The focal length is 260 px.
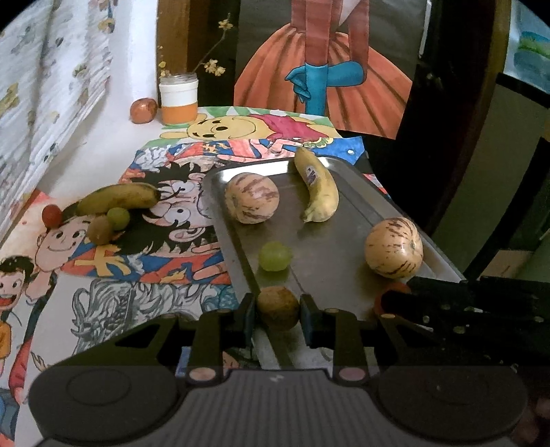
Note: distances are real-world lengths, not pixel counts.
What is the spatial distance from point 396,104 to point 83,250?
96.2cm

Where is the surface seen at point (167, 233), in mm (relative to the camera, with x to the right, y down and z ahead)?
(-109, -4, 237)

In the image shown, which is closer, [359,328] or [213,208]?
[359,328]

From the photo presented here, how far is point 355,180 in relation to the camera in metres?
0.324

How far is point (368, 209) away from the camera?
0.955ft

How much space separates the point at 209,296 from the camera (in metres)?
0.188

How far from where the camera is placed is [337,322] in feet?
0.301

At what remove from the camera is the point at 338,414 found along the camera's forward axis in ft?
0.148

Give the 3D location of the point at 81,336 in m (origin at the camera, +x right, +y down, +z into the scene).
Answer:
(-0.147, 0.074, 0.138)

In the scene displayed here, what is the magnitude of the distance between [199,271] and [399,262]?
165 millimetres

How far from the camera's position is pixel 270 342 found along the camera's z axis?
0.155 m

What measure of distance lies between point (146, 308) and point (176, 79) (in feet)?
1.529

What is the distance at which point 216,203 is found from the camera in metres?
0.263

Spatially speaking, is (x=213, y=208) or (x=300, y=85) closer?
(x=213, y=208)

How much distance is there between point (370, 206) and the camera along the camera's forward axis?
0.297 m

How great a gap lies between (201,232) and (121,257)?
8.4cm

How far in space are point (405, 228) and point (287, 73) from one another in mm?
714

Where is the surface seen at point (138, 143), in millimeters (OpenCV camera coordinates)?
(-259, -175, 401)

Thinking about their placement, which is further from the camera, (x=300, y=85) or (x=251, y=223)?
(x=300, y=85)

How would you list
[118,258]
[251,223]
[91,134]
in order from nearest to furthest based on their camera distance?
[118,258] < [251,223] < [91,134]

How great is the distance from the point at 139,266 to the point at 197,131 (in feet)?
1.151

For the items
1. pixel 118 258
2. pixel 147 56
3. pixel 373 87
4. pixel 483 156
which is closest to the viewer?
pixel 118 258

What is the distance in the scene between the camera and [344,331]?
0.084 m
